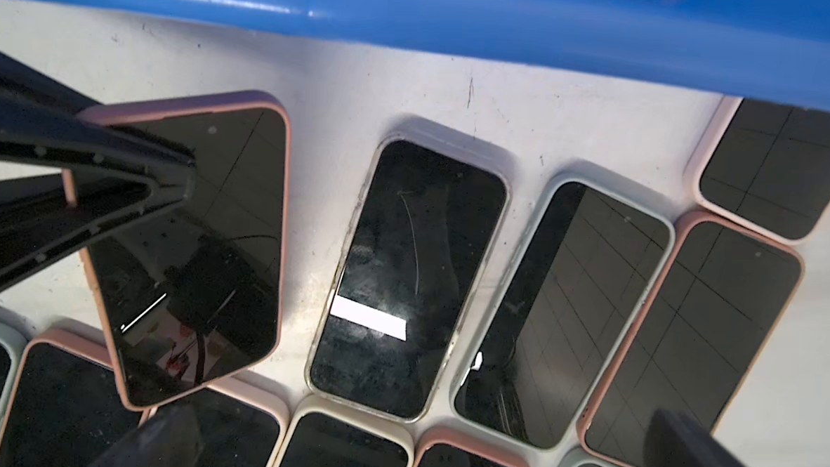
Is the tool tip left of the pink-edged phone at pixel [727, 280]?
Yes

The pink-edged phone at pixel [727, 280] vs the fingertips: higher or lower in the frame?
Higher

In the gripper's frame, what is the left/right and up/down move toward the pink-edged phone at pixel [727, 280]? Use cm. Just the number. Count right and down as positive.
(16.6, 8.0)

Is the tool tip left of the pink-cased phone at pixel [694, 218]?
Yes

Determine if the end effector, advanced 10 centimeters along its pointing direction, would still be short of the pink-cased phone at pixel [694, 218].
Yes

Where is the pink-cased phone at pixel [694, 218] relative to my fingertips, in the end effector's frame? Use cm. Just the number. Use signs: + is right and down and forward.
(14.4, 4.8, 15.5)

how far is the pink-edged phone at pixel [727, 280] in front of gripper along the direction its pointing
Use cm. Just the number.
14.7

